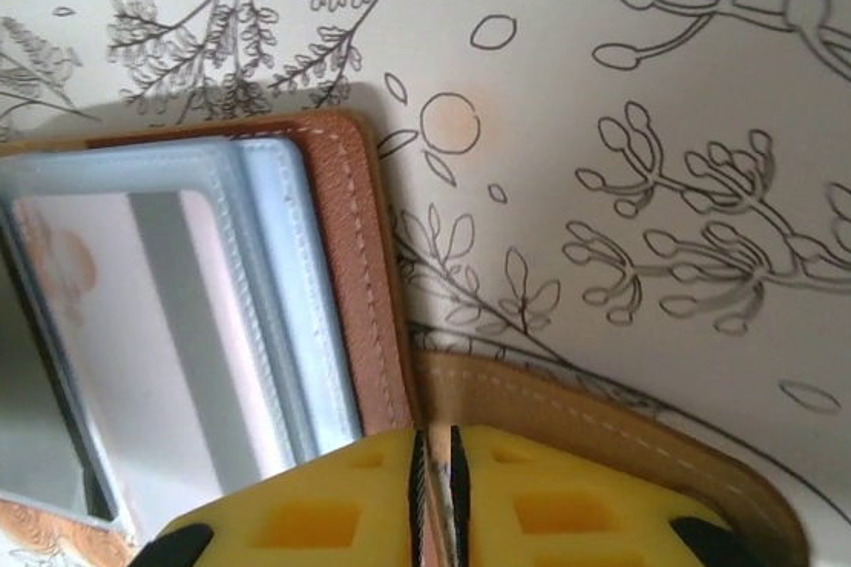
Prompt: What is the depth value of the grey credit card at (x=2, y=409)? In centimeters, please.
Response: Roughly 15.0 centimeters

Prompt: How far is the grey credit card at (x=2, y=409) displaced sideways from the gripper fingers? In centimeters, please.
Response: 10.9 centimeters left

